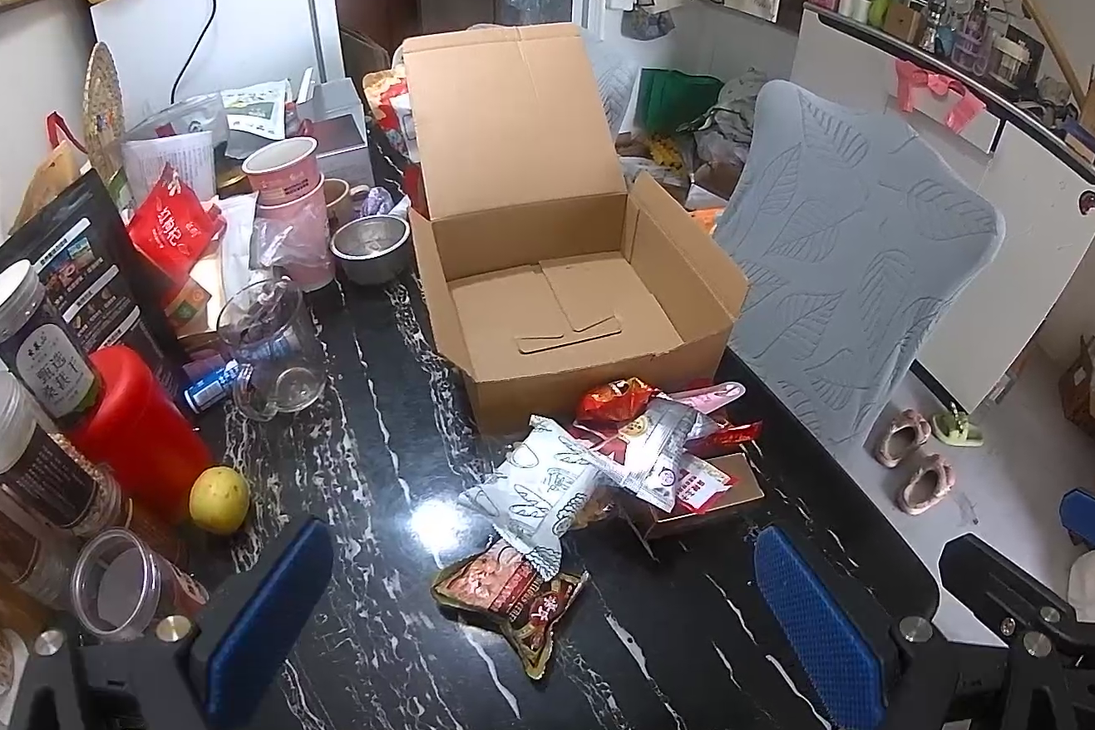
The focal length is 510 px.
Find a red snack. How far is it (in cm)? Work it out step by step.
Location: (616, 402)
Edges: (577, 409), (654, 395)
Apparent span = √((654 − 577)² + (409 − 395)²) = 78 px
Physical span ≈ 6.2 cm
Depth = focal length × physical span ÷ apparent span = 510 × 6.2 ÷ 78 = 40.5 cm
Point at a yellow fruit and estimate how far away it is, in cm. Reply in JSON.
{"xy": [219, 496], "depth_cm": 34.3}
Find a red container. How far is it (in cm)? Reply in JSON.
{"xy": [135, 432], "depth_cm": 29.7}
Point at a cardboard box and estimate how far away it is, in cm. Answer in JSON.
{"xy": [561, 283], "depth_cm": 57.6}
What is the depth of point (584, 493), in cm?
33.9
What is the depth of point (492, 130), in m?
0.527
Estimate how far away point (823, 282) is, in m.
0.674
